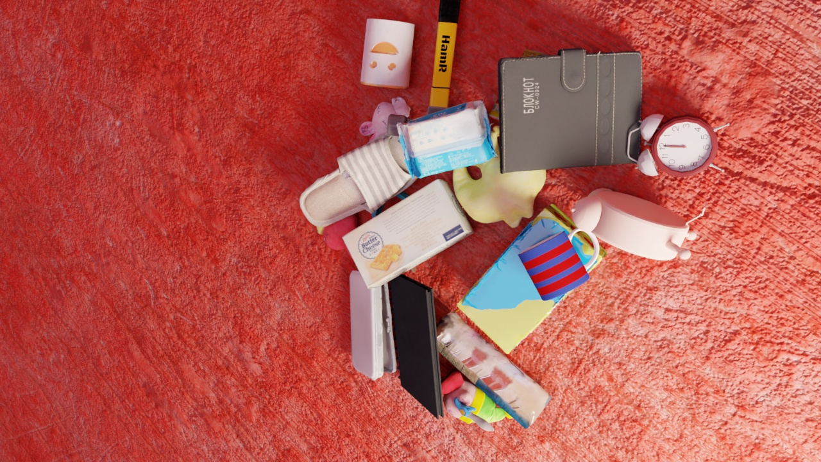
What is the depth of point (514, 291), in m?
0.899
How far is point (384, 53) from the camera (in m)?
0.944
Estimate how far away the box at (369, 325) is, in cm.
113.4
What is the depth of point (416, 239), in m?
0.996
